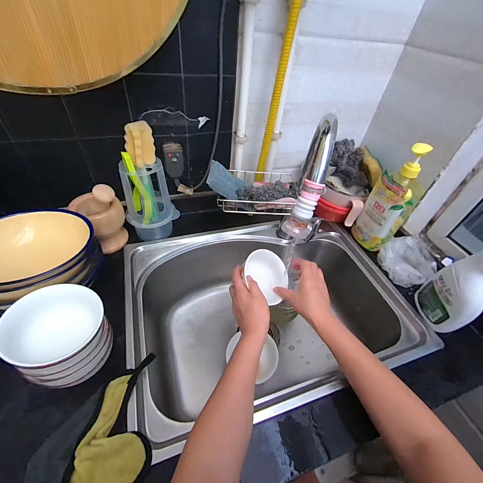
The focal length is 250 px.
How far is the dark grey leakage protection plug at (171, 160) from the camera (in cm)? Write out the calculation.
Edges: (171, 142), (176, 178)
Actual size ≈ 8.2 cm
Size in the image = √((176 - 171)² + (178 - 142)²) = 36 px
Depth = focal length × actual size / size in the image = 250 × 8.2 / 36 = 56.9 cm
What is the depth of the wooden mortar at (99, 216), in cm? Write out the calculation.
Edges: (81, 194), (123, 247)
Actual size ≈ 14.7 cm
Size in the image = √((123 - 81)² + (247 - 194)²) = 68 px
Depth = focal length × actual size / size in the image = 250 × 14.7 / 68 = 54.0 cm
